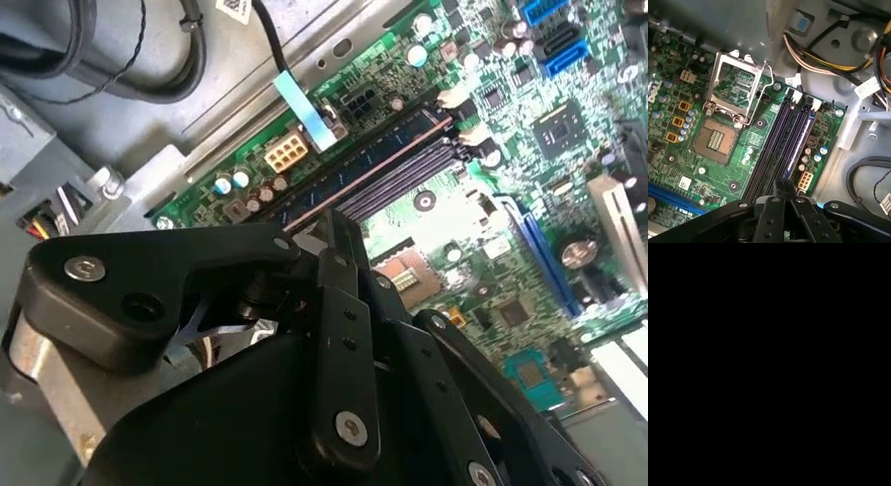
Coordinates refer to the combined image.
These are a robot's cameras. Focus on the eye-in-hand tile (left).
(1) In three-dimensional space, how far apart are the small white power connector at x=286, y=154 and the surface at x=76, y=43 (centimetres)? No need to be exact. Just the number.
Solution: 9
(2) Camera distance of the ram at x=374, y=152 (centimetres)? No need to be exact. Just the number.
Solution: 17
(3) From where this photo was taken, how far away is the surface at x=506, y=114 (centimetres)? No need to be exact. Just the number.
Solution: 19
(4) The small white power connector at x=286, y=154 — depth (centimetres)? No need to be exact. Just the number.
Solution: 18
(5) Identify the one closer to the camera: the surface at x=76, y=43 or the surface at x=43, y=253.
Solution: surface at x=43, y=253
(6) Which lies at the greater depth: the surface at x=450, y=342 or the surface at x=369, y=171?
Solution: surface at x=369, y=171
